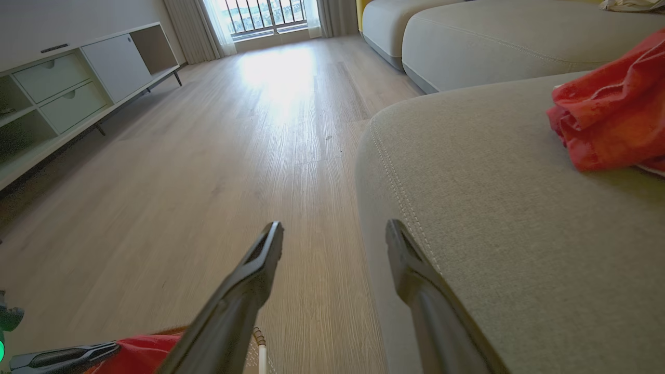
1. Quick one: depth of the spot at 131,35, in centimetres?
That's 167.5cm.
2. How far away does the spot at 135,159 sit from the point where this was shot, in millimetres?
Estimated at 1243mm.
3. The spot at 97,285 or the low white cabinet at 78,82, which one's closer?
the spot at 97,285
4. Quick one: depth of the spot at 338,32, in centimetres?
304.6cm, roughly.
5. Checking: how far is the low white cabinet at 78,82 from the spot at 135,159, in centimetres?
52.4cm or so.
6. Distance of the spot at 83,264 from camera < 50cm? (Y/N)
N.
